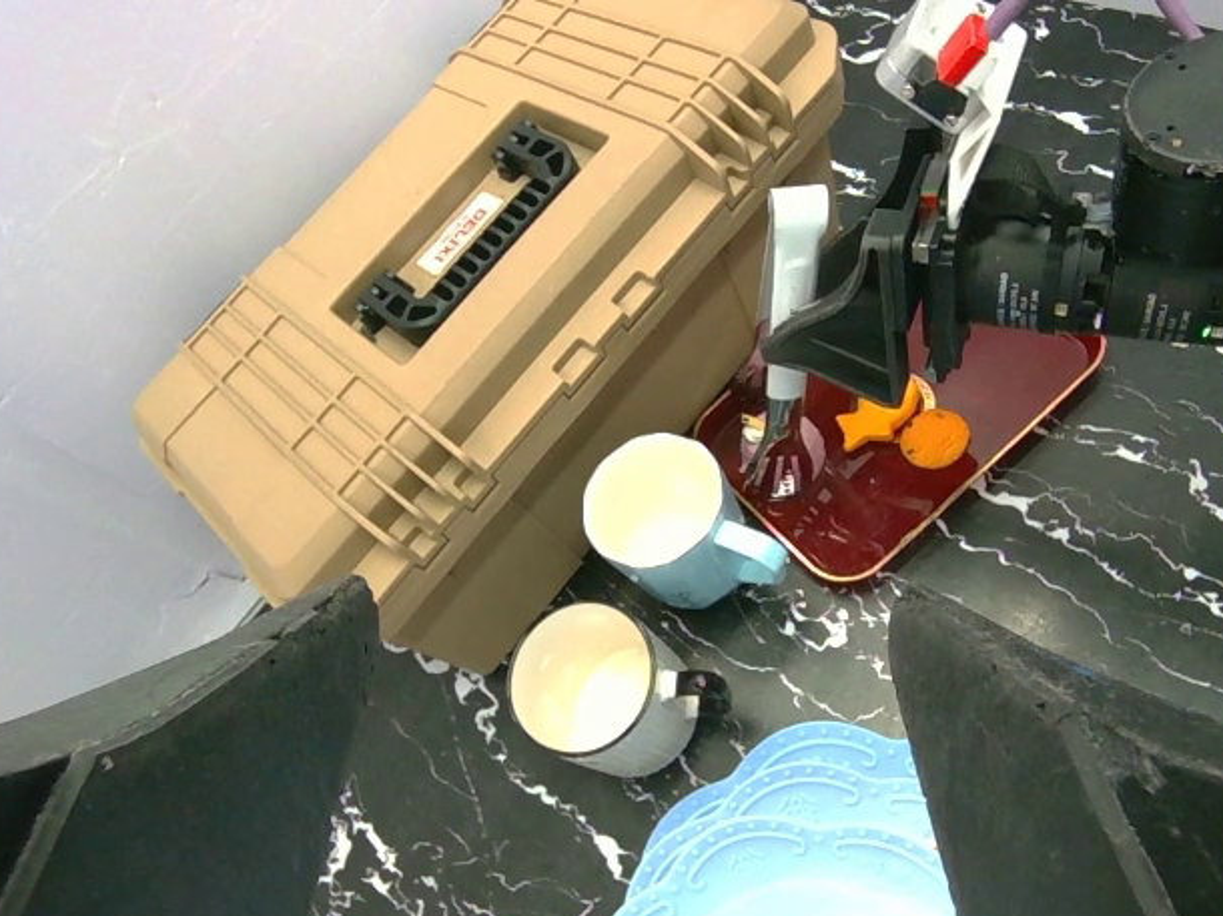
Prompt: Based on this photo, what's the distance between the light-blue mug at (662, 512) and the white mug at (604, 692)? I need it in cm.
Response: The distance is about 10.4 centimetres.

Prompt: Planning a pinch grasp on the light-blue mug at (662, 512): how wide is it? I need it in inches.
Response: Roughly 2.9 inches.

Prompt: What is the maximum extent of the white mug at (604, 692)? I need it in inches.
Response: Around 4.5 inches, longest side.

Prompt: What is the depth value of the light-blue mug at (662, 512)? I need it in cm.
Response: 48.5 centimetres, roughly.

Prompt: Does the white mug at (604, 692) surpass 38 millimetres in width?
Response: Yes.

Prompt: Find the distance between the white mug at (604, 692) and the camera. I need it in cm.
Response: Depth: 47.1 centimetres.

